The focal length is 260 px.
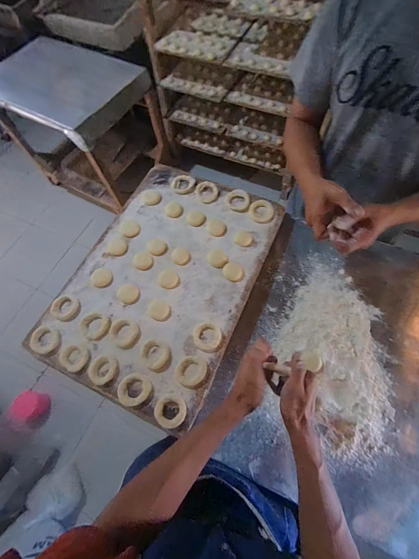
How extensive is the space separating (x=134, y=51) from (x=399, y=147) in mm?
1937

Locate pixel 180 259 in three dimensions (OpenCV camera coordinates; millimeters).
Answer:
(-71, -48, 650)

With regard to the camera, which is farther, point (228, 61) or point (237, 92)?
point (237, 92)

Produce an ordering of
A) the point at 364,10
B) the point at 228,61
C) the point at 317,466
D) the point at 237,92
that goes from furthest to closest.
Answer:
the point at 237,92 → the point at 228,61 → the point at 364,10 → the point at 317,466

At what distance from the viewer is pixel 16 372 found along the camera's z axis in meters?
1.554

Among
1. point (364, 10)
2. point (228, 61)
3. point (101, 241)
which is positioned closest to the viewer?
point (364, 10)

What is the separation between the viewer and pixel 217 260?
64.1 centimetres

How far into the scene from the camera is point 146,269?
65.1 centimetres

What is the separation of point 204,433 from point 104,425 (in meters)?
1.279

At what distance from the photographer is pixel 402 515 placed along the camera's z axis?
0.448 meters

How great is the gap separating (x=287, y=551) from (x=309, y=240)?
2.072 ft

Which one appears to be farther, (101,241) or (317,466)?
(101,241)

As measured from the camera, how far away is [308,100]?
59.5 centimetres

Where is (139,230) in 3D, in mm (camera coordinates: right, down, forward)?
(-185, -130, 698)

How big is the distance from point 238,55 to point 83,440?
2.151m

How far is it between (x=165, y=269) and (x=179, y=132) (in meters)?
1.621

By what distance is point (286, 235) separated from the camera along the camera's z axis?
2.385 ft

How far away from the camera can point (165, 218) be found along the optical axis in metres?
0.707

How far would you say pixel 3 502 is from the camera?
122.5 cm

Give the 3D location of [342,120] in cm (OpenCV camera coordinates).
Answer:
(28.8, -34.3, 56.0)

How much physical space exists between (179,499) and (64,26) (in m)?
2.477

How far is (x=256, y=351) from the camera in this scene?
16.62 inches

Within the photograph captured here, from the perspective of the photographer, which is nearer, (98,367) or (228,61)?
(98,367)
